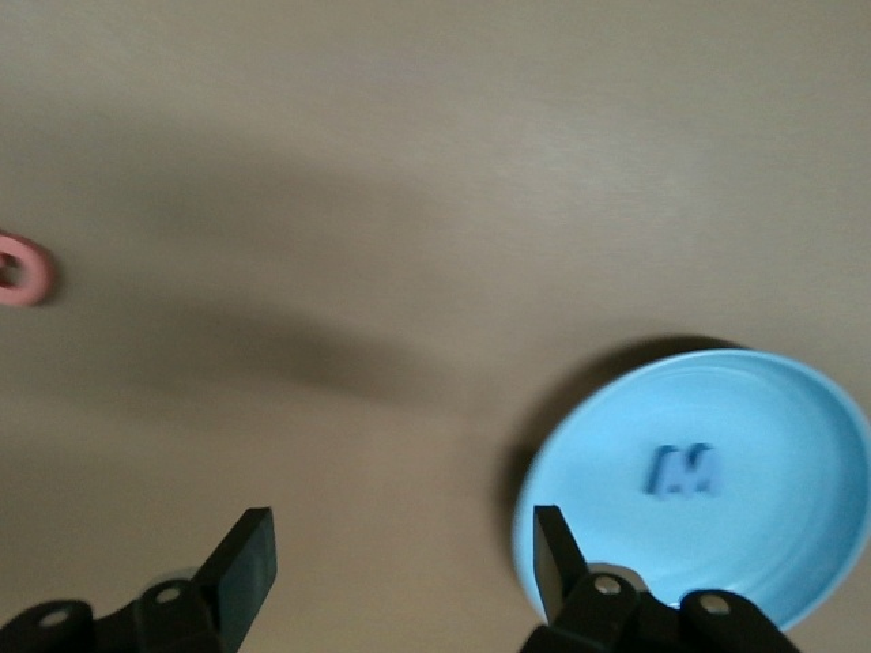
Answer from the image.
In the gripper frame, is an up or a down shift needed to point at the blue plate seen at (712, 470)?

Down.

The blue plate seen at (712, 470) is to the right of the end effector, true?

Yes.

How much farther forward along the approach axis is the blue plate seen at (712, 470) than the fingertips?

Roughly 0.120 metres.

